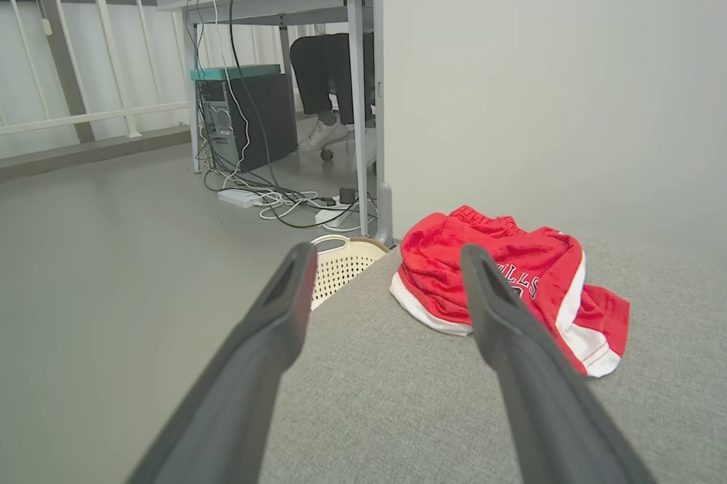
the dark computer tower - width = 1.5 ft
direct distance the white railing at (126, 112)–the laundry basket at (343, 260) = 6.8 ft
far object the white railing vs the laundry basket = the white railing
